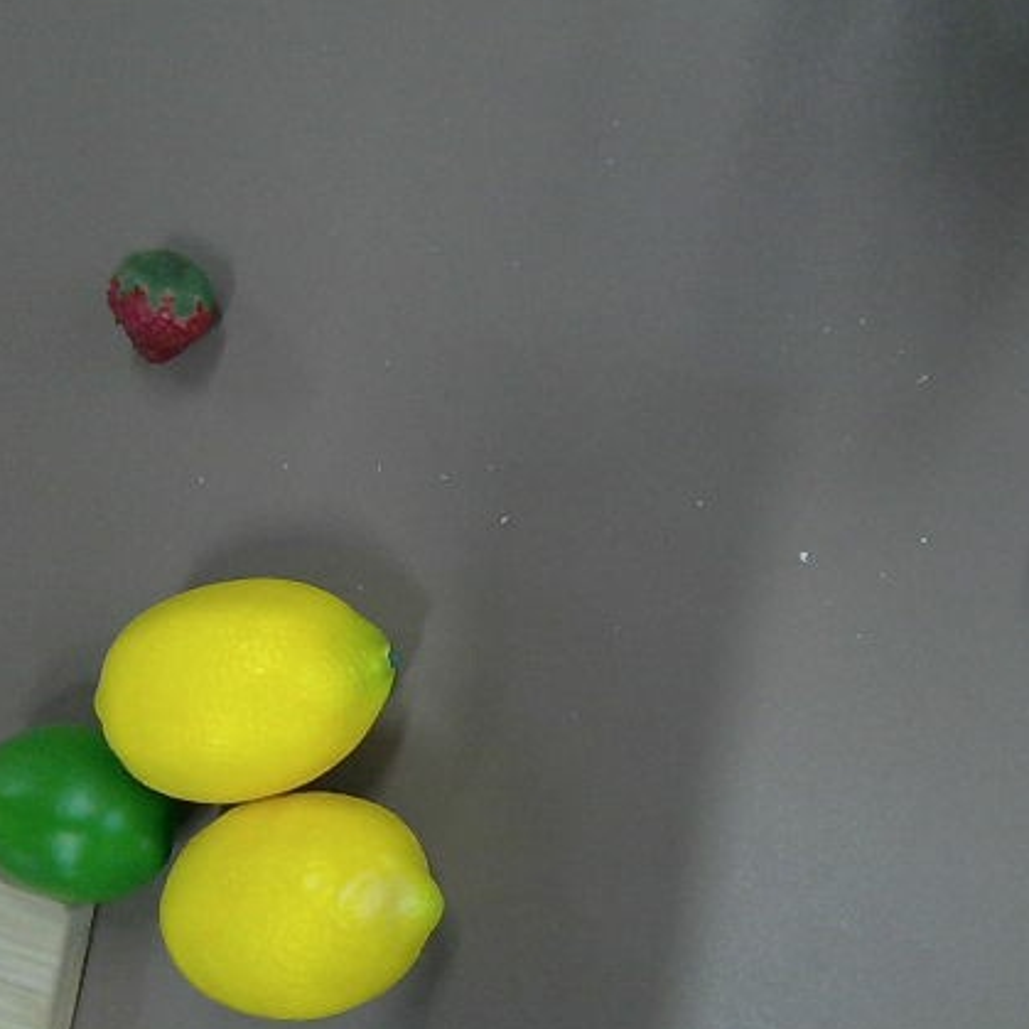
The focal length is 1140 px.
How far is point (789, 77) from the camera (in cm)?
35.3
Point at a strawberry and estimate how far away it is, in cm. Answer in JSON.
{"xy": [160, 298], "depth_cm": 35.6}
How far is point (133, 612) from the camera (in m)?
0.39
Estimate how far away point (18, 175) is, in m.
0.39
